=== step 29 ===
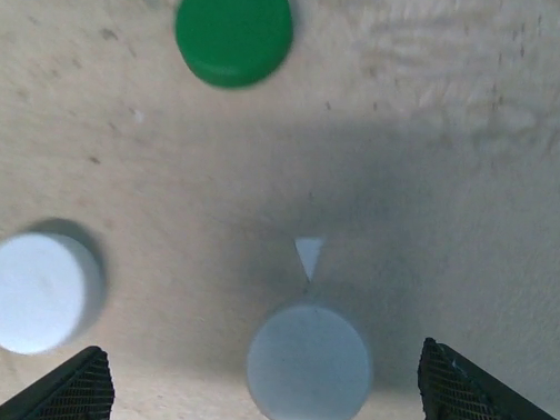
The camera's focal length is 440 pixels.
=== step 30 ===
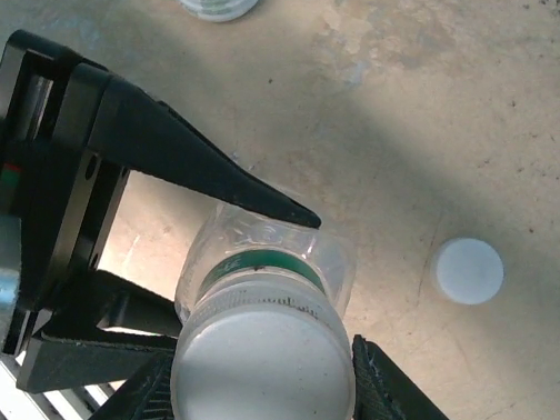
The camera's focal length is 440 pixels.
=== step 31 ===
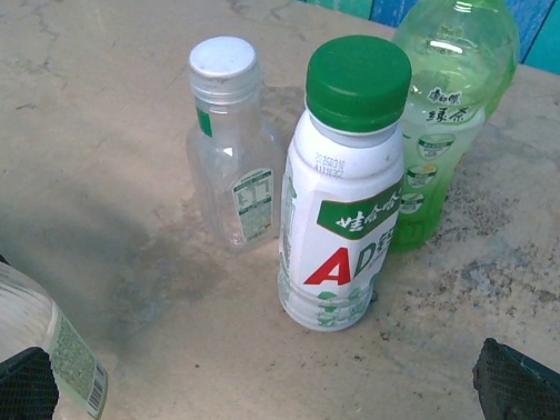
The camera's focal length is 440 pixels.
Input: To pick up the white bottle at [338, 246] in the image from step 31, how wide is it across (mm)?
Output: Approx. 55 mm.
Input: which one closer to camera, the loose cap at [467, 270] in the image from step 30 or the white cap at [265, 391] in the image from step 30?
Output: The white cap.
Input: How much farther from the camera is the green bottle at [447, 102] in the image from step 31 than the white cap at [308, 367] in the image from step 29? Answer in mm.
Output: 91 mm.
